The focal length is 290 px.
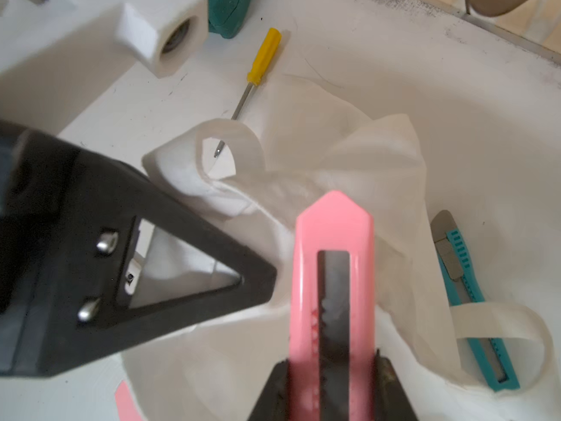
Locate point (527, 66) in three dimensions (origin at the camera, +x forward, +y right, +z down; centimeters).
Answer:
(28.2, 27.2, -14.8)

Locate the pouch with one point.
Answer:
[375,162]

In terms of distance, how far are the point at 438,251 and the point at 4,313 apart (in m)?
0.280

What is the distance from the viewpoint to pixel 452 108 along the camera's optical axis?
294mm

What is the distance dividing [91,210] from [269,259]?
0.066m

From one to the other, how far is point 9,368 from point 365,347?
10.2 cm

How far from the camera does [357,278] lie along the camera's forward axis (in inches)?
3.38

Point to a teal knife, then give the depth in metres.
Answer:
[460, 270], 0.247 metres

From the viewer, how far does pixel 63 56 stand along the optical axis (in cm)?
10.3

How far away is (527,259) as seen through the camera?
239mm

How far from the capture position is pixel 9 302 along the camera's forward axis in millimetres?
94

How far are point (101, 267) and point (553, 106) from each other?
1.304ft

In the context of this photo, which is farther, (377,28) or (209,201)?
(377,28)

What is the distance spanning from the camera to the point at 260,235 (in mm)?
131

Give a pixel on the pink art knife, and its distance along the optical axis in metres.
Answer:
[333, 238], 0.088 metres

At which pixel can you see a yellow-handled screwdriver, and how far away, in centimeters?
(261, 57), 36.4 centimeters

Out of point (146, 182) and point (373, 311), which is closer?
point (373, 311)

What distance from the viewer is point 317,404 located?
8.1 cm

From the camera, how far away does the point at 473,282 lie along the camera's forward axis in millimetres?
242

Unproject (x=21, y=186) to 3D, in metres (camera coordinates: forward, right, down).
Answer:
(0.078, -0.059, -0.005)

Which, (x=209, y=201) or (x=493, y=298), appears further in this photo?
(x=493, y=298)
